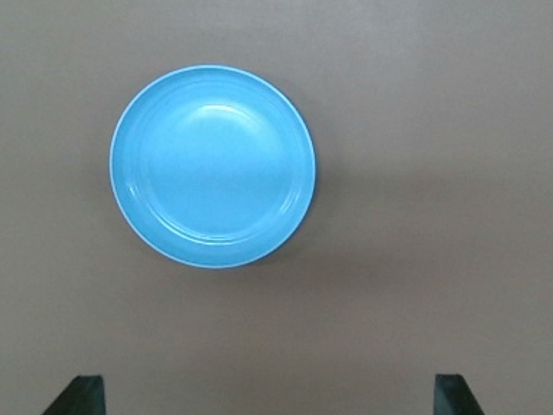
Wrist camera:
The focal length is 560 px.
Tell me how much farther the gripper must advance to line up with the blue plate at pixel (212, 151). ~39.1 centimetres
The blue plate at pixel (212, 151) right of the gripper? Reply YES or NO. NO
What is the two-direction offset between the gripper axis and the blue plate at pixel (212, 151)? left: 8.2 centimetres; up: 5.2 centimetres
